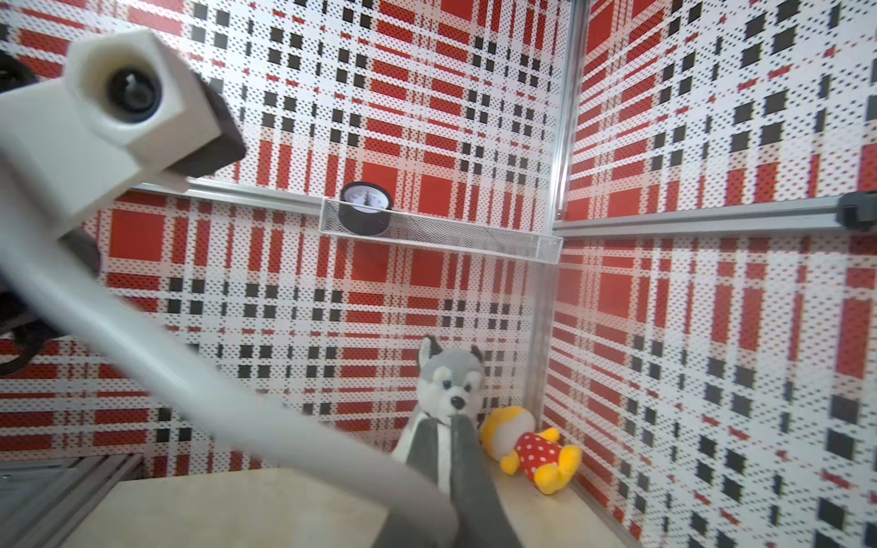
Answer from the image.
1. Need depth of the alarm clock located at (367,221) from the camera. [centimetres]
49.5 centimetres
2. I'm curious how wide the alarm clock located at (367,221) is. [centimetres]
7.8 centimetres
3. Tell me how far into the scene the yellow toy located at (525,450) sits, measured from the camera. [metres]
0.566 metres
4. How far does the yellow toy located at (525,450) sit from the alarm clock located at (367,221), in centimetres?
47.7 centimetres
